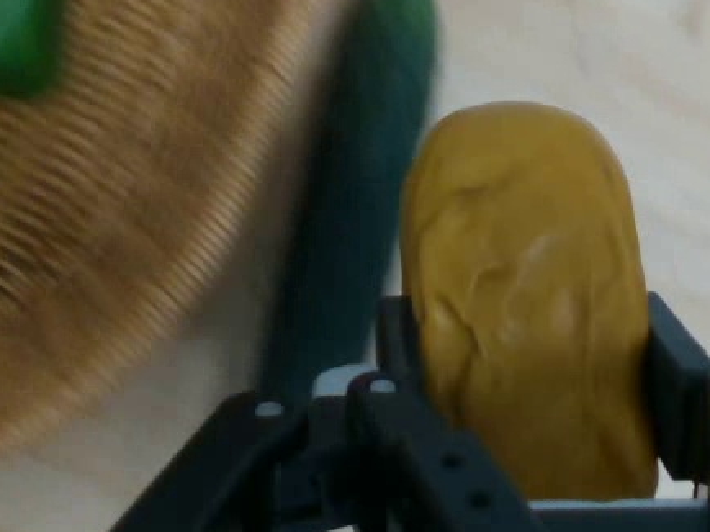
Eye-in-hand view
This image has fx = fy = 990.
How far would I have to move to get from the spot at pixel (542, 360) to the spot at pixel (432, 105) in a straight line? (in cm) Number only. 24.5
Could you tell me how far apart the spot at pixel (264, 17) and the spot at pixel (476, 405) really are? (in cm) Number only. 21.6
Which one is less deep in the scene, the spot at pixel (49, 15) or the spot at pixel (432, 105)? spot at pixel (49, 15)
Tell me the distance from the viewpoint to the spot at pixel (264, 17). (in cm) Number only. 34.7
